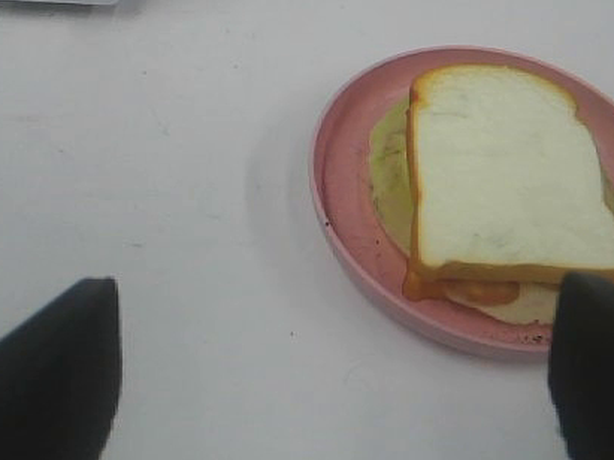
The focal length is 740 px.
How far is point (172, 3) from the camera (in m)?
0.541
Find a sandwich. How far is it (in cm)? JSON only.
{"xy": [495, 197], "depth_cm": 37.9}
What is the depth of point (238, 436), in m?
0.343
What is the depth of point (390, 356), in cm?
37.5
